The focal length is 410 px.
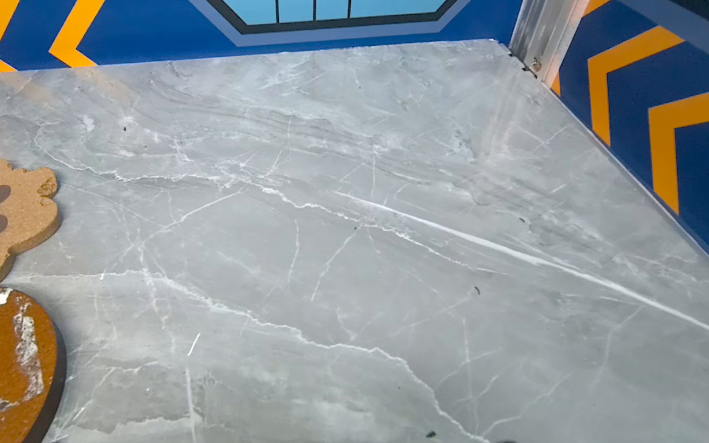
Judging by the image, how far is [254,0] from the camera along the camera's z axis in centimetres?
39.4

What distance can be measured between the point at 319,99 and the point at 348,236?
15.0 cm

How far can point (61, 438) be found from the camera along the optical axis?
0.502ft

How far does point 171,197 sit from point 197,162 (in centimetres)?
3.7

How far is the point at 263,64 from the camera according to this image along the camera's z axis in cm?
38.4

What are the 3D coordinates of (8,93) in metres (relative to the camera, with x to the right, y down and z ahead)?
(-0.311, -0.109, 0.324)

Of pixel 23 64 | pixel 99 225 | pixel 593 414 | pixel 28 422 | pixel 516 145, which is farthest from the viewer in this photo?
pixel 23 64

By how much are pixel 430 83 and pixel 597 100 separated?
16.3cm

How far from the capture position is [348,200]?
268 mm

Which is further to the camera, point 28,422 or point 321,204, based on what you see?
point 321,204

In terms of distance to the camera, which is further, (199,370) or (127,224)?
(127,224)

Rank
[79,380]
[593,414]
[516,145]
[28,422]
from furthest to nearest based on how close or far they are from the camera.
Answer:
[516,145], [593,414], [79,380], [28,422]

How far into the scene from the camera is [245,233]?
0.24 m

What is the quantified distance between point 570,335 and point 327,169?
164mm

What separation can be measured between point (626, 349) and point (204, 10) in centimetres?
41.0

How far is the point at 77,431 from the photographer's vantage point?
0.510 ft

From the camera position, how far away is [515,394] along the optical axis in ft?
0.64

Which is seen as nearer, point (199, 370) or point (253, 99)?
point (199, 370)

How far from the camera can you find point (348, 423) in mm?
173

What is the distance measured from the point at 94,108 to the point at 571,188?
364 mm

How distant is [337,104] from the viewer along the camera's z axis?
13.57 inches

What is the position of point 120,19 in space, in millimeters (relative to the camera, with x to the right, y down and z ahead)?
(-230, -186, 372)

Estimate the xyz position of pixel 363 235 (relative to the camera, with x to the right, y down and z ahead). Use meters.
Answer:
(0.003, 0.008, 0.248)
